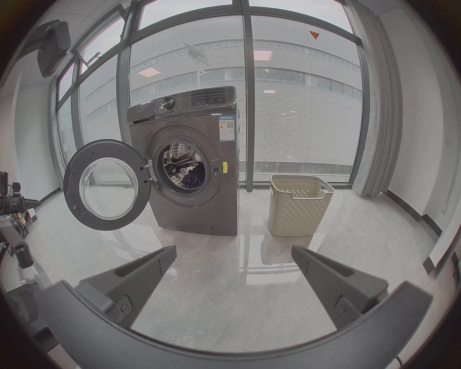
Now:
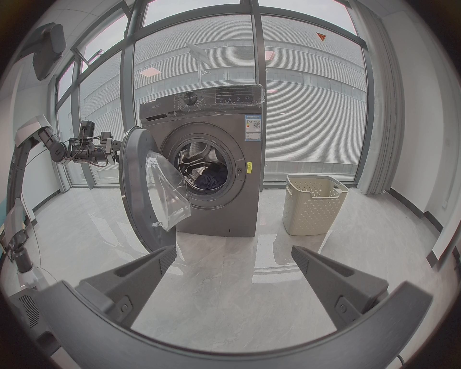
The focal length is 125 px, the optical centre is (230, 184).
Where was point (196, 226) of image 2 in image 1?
[180, 223]
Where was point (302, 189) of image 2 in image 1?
[285, 189]
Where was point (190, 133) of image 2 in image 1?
[170, 135]
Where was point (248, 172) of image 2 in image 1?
[224, 172]
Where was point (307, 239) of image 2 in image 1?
[291, 240]
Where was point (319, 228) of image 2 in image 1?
[303, 230]
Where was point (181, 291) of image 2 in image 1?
[161, 284]
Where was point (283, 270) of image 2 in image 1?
[261, 271]
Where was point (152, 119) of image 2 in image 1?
[137, 122]
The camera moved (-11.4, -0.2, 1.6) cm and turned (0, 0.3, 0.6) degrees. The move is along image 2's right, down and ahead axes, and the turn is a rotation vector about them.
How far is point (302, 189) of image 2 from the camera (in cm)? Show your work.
In image 1: (285, 189)
Lens distortion: too large to triangulate
Depth ≈ 84.3 cm
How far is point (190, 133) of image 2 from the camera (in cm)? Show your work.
In image 1: (170, 135)
Lens distortion: too large to triangulate
Depth ≈ 52.8 cm
